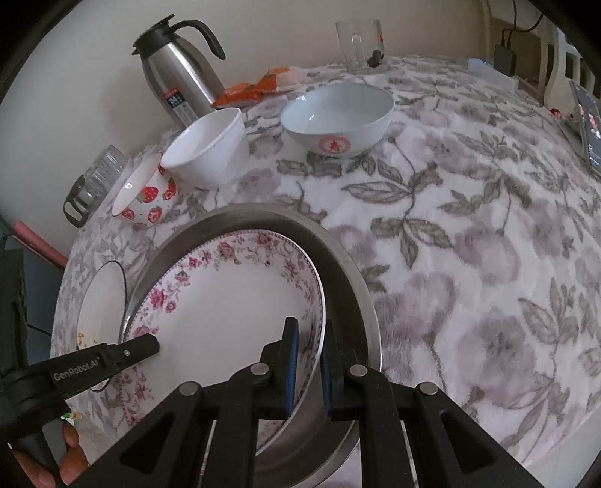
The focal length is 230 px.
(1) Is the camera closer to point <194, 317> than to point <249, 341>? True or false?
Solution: False.
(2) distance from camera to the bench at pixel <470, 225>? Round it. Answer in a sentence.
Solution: From where the picture was taken, the bench at pixel <470, 225> is about 15 cm away.
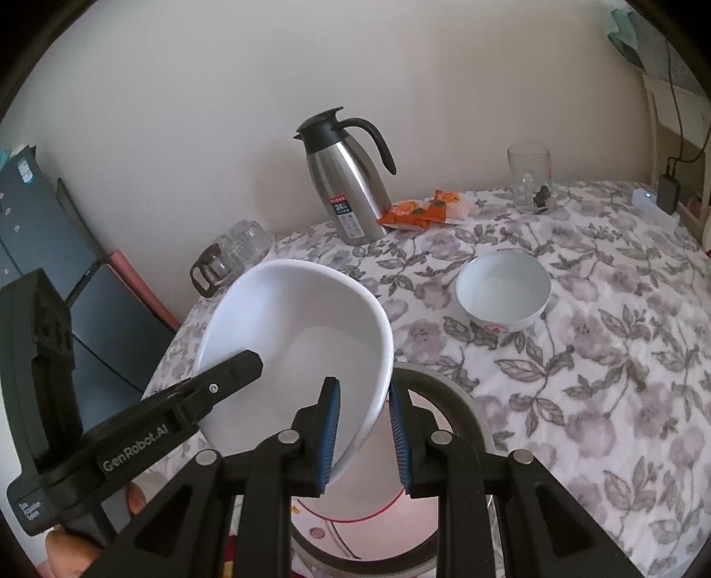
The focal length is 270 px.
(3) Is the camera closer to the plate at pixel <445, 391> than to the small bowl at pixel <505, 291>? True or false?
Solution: True.
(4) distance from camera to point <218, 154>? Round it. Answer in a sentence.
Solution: From where the picture was taken, point <218, 154> is about 62 cm away.
